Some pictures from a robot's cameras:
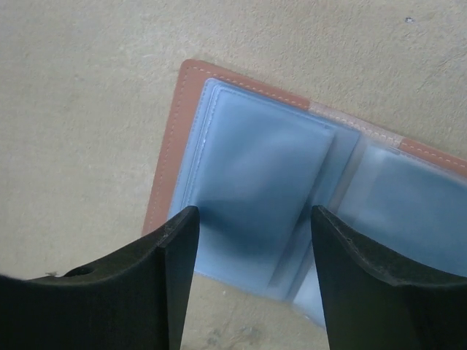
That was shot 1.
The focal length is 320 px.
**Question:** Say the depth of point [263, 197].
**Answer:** The depth is 150 mm.

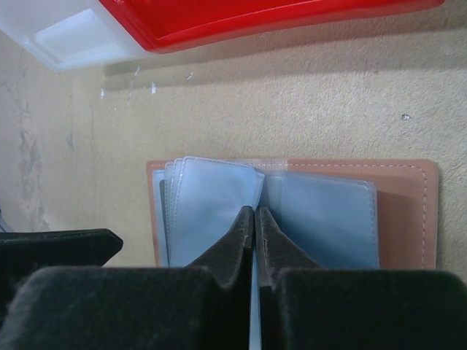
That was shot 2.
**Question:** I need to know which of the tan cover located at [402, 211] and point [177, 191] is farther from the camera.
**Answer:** I think point [177, 191].

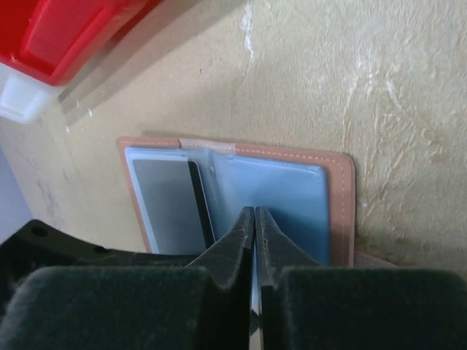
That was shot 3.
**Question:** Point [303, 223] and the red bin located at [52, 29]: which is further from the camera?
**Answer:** The red bin located at [52, 29], by depth.

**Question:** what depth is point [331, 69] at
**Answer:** 107 mm from the camera.

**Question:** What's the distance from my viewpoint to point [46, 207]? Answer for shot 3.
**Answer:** I'd estimate 524 mm.

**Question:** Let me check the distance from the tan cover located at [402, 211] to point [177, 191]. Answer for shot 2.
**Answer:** Around 105 mm, point to point.

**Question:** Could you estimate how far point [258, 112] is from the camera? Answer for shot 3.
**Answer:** Point [258, 112] sits about 137 mm away.

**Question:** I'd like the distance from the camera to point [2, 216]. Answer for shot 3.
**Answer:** 669 mm or so.

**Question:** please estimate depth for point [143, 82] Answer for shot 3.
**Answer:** Depth: 195 mm.

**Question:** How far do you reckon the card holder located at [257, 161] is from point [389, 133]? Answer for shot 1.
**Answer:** Around 60 mm.

